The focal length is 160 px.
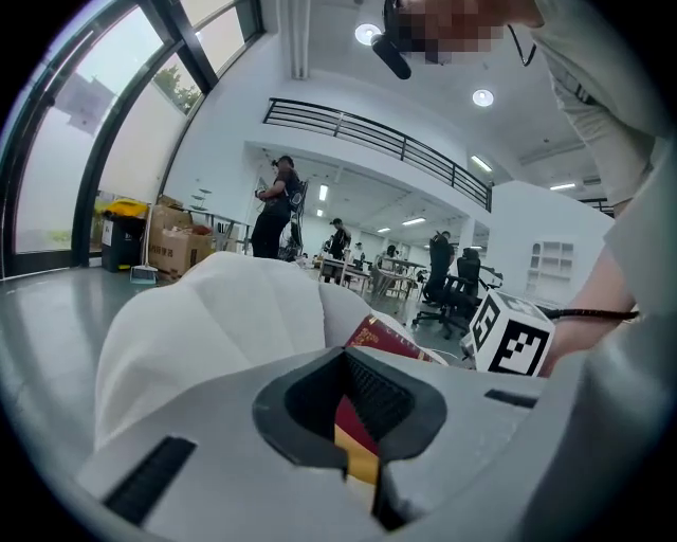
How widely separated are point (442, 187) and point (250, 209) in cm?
478.1

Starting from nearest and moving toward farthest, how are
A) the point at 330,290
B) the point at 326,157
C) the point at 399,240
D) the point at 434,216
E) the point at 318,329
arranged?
the point at 318,329 → the point at 330,290 → the point at 326,157 → the point at 434,216 → the point at 399,240

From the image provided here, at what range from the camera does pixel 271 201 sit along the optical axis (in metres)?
1.724

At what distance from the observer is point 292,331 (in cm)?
38.1

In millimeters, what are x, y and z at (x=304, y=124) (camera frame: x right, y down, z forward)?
(-751, -3092, 2640)

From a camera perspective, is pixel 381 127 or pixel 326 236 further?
pixel 326 236

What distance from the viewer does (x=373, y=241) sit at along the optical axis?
22.648 feet

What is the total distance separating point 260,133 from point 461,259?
4308 millimetres

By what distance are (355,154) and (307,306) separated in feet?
10.917

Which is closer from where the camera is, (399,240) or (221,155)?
(221,155)

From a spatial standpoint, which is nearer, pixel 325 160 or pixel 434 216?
pixel 325 160

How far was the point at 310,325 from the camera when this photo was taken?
0.468 m

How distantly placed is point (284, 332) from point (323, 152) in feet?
10.899

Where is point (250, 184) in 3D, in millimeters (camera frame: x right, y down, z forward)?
(-2170, -2081, 3311)

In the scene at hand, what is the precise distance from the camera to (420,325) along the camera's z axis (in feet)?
5.799

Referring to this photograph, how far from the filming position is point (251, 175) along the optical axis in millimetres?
3200

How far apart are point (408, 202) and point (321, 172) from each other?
256.8 centimetres

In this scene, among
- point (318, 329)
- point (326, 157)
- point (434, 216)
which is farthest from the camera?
point (434, 216)

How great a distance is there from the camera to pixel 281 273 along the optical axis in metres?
0.466

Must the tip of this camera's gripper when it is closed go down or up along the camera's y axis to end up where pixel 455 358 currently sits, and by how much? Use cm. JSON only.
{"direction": "down", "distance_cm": 67.7}

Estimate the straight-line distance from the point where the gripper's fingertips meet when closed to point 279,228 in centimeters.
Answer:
193.7

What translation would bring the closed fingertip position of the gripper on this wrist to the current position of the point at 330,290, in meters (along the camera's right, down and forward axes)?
(-0.045, 0.029, 0.533)

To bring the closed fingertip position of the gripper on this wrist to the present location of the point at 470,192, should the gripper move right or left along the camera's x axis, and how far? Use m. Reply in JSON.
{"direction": "right", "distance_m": 3.605}

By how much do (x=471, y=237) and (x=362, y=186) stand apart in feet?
10.421

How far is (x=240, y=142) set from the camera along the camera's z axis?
2.256m

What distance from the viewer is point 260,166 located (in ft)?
11.491

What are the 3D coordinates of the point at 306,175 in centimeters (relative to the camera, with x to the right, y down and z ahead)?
(-94.4, -269.4, 407.9)
